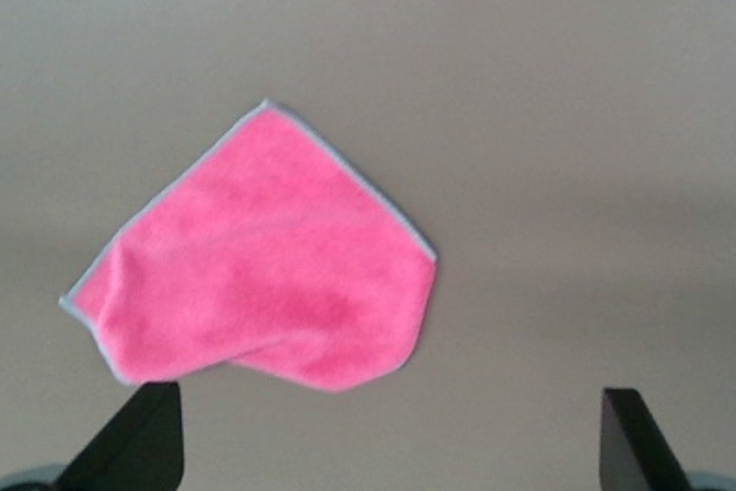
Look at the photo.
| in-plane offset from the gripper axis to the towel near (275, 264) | Left by 11.6 cm, down by 7.8 cm. |
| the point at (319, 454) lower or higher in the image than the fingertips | Lower. |
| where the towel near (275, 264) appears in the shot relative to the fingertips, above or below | Above. |
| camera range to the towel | 54.8 cm. |
